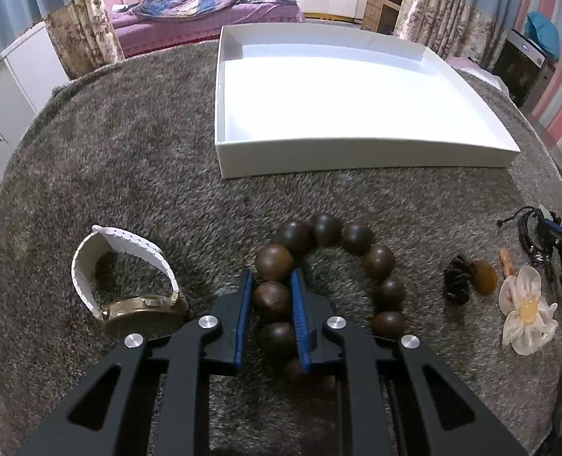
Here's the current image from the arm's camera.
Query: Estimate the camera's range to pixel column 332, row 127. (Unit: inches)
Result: Around 7.5in
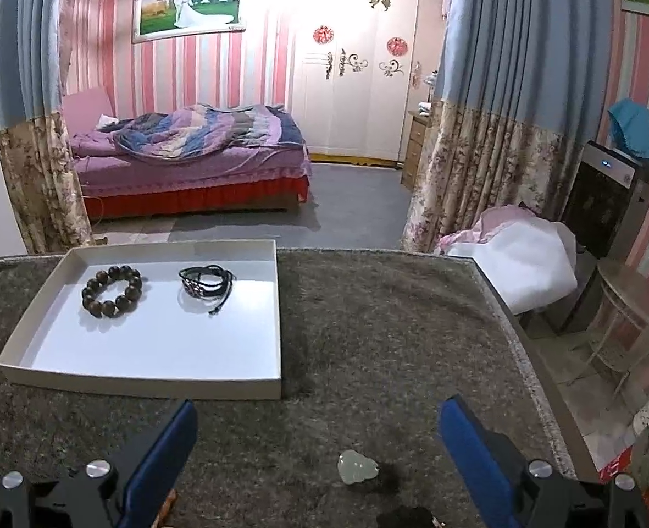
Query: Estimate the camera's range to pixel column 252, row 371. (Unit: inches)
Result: Around 12.6in
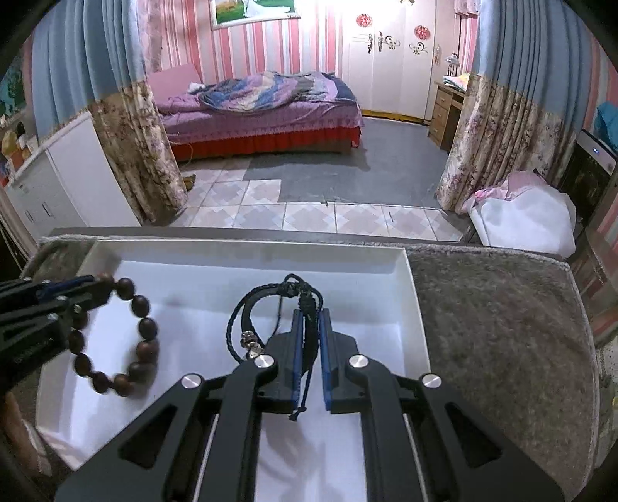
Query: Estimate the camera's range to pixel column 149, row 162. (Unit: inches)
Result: Around 44.4in
